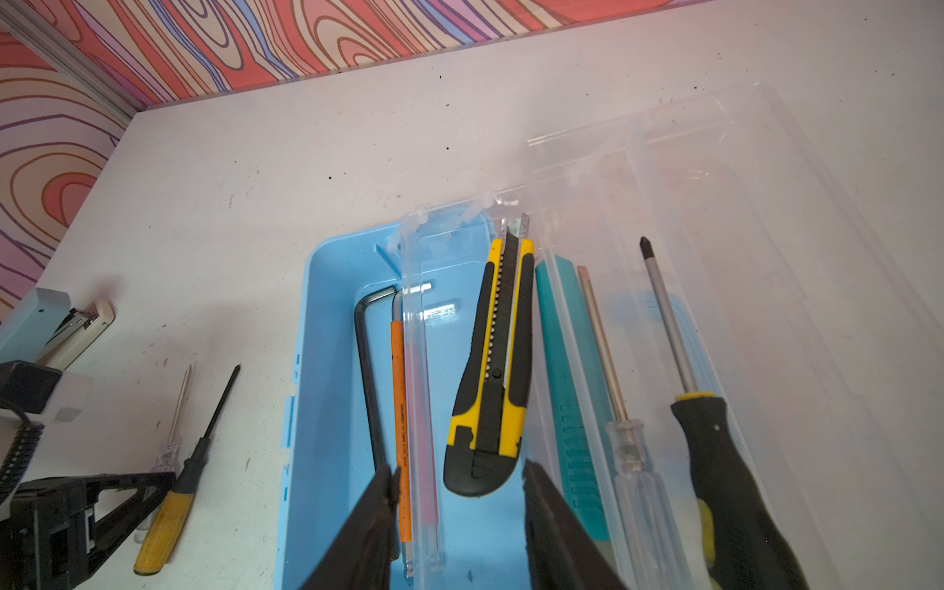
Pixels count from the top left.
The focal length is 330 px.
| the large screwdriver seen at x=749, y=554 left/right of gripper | right |
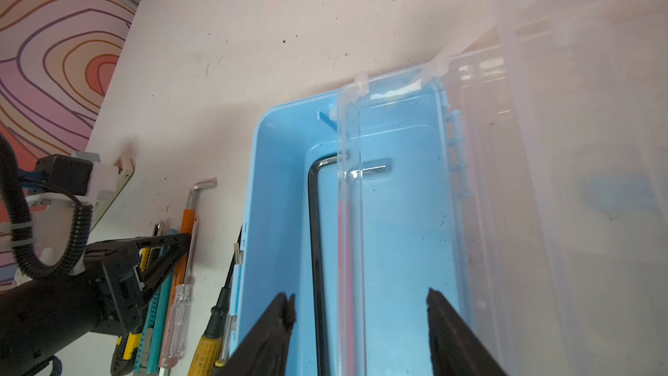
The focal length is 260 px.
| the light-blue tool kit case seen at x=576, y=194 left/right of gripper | right |
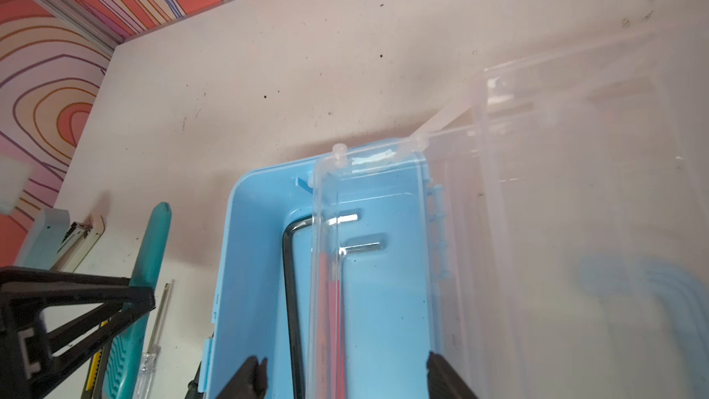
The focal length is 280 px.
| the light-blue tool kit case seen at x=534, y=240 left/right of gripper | right |
